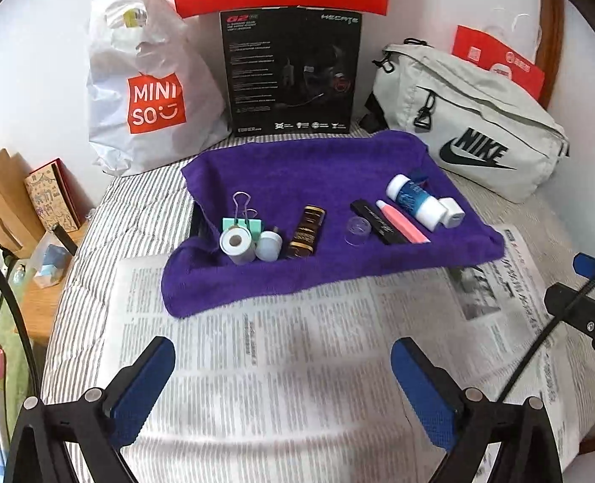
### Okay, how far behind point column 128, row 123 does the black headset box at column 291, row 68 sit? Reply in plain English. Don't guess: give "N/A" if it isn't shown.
Around 5.4 centimetres, I think.

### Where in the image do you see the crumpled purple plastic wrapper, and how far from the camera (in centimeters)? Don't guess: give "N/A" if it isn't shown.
N/A

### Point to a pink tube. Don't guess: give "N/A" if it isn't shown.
column 404, row 221

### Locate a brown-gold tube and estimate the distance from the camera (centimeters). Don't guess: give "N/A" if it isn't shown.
column 306, row 232, 26.7 centimetres

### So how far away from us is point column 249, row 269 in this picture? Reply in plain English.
21.3 centimetres or so.

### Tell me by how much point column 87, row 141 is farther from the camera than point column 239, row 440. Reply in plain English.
Around 28.5 centimetres, I think.

